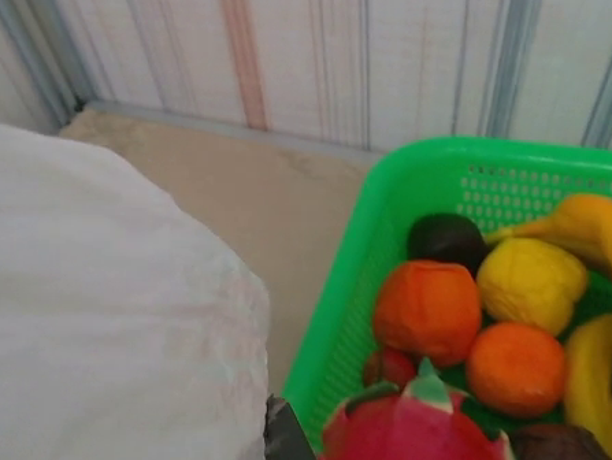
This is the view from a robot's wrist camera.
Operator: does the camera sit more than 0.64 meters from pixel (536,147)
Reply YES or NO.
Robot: NO
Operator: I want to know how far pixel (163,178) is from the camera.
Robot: Roughly 0.588 meters
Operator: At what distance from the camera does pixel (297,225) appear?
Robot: Roughly 0.518 meters
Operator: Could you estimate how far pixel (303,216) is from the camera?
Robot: Roughly 0.526 meters
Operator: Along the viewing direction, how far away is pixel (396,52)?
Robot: Roughly 0.512 meters
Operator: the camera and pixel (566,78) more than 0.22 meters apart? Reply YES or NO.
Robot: YES
